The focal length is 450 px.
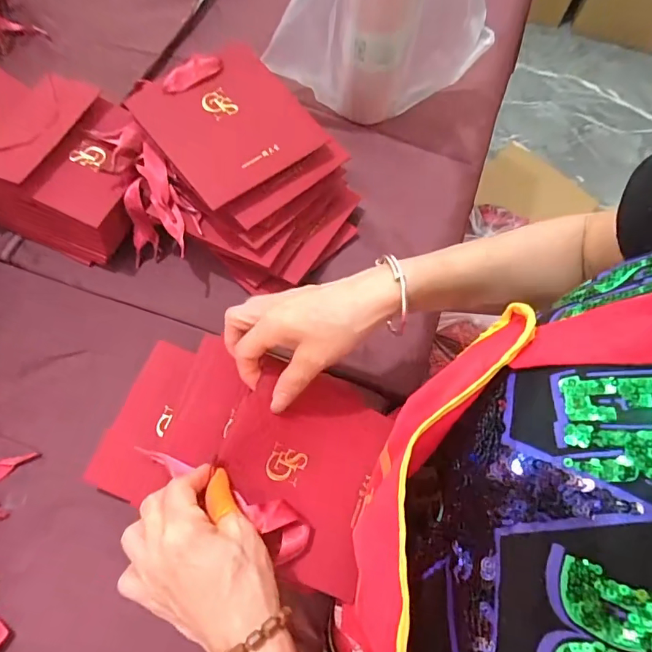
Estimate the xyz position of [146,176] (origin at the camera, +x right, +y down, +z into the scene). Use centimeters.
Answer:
(-17.7, -14.7, 44.7)

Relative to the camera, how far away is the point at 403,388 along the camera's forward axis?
45.7 cm

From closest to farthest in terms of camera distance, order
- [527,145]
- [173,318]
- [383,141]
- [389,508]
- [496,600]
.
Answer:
1. [496,600]
2. [389,508]
3. [173,318]
4. [383,141]
5. [527,145]

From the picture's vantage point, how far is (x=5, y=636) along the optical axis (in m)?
0.363

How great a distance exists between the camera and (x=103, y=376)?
45.5 centimetres

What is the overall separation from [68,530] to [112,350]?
0.553 ft

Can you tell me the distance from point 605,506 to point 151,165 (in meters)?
0.460

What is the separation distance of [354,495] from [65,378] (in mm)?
309

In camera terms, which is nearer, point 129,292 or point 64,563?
point 64,563

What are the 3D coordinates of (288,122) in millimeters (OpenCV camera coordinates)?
(-37, -201, 446)

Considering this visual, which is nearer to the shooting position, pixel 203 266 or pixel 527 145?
pixel 203 266

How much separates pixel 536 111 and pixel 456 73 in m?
1.707

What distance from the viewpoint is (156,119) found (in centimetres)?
40.5

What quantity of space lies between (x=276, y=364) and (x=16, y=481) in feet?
0.886

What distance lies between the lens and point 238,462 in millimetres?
343

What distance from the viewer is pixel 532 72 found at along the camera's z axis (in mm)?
2048

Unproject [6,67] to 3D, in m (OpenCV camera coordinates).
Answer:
(-0.433, -0.350, 0.612)

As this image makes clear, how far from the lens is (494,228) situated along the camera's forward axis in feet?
3.360

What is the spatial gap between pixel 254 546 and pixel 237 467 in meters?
0.076

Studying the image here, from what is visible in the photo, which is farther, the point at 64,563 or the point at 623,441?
the point at 64,563

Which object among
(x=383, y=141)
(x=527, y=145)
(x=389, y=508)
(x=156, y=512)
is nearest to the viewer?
(x=389, y=508)

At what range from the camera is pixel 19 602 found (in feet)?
1.232

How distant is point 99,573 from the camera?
1.272 feet
